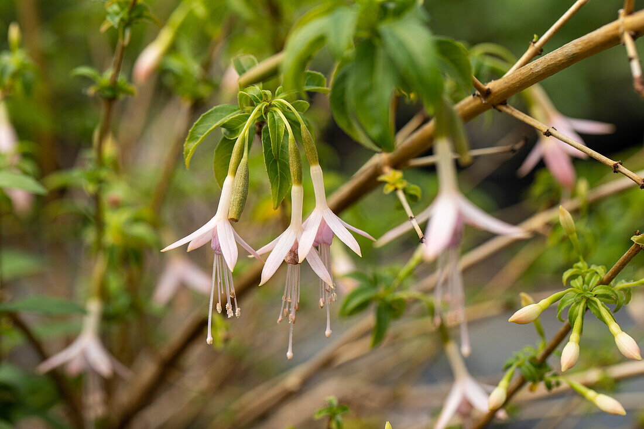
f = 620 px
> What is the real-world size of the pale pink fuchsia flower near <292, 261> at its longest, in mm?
50mm or so.
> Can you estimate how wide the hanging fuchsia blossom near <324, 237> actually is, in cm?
I'd put it at 2.1cm.
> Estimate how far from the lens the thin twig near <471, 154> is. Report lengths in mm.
The depth is 201mm.
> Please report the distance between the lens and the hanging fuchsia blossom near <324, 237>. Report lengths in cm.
Around 17.9cm.
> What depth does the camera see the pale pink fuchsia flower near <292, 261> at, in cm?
Approximately 17.7cm.
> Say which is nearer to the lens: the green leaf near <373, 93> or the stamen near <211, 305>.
I'd say the green leaf.
